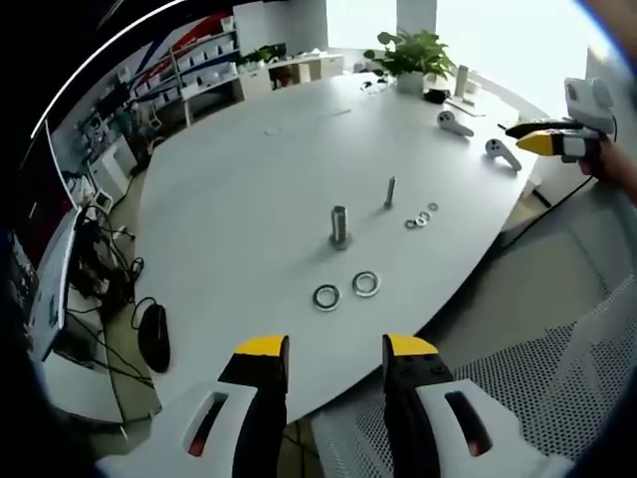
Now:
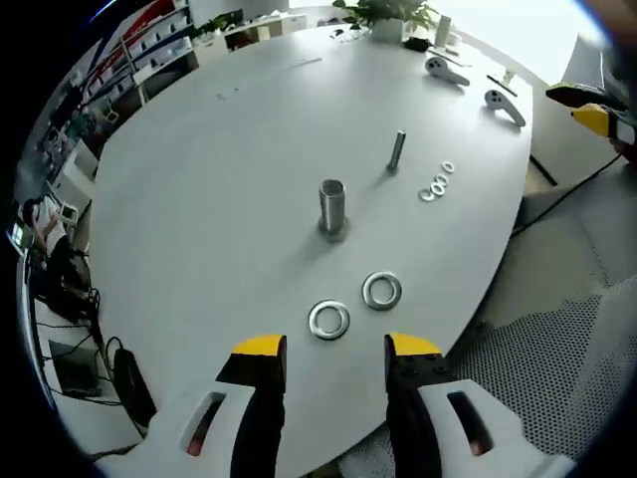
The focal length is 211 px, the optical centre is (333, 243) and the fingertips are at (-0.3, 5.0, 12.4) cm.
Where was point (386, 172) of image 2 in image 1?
[384, 207]
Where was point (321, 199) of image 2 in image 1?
[333, 219]
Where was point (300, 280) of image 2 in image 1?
[308, 274]
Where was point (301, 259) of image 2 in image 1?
[311, 260]
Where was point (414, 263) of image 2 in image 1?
[393, 269]
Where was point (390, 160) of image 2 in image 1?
[386, 199]
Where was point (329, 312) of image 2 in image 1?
[327, 294]
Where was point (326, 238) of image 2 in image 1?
[334, 246]
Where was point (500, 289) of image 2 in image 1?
[466, 297]
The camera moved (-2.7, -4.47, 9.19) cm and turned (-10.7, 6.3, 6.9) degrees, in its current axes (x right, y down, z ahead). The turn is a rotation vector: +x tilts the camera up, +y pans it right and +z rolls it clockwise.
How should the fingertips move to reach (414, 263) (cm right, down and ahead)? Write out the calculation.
In image 1: (393, 269)
Lens distortion: small
With the camera's turn undone = (393, 269) rotated by (10.7, -6.3, -6.9) degrees = (369, 224)
Disparity in x = 369 - 414 = -45 px
Pixels from centre = 369 - 333 = 36 px
Depth = (focal length * move right - pixels from centre * move ahead) / disparity = (211 * (-2.7) - 36 * 9.19) / (-45) = (-569.7 - 330.84) / (-45) = -900.54 / (-45) = 20.0 cm
Right of the camera ≈ 8.1 cm
Down from the camera ≈ 2.0 cm
Offset = (right, down, depth) - fingertips = (8.1, 2.0, 20.0) - (-0.3, 5.0, 12.4) = (8.4, -3.0, 7.6) cm
Between the fingers? no
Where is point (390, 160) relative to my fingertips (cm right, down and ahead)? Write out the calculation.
In image 1: (386, 199)
Lens distortion: small
With the camera's turn undone = (386, 199) rotated by (10.7, -6.3, -6.9) degrees = (356, 152)
Disparity in x = 356 - 390 = -34 px
Pixels from centre = 356 - 333 = 23 px
Depth = (focal length * move right - pixels from centre * move ahead) / disparity = (211 * (-2.7) - 23 * 9.19) / (-34) = (-569.7 - 211.37) / (-34) = -781.07 / (-34) = 23.0 cm
Right of the camera ≈ 6.8 cm
Down from the camera ≈ -9.7 cm
Offset = (right, down, depth) - fingertips = (6.8, -9.7, 23.0) - (-0.3, 5.0, 12.4) = (7.1, -14.7, 10.6) cm
Between the fingers? no
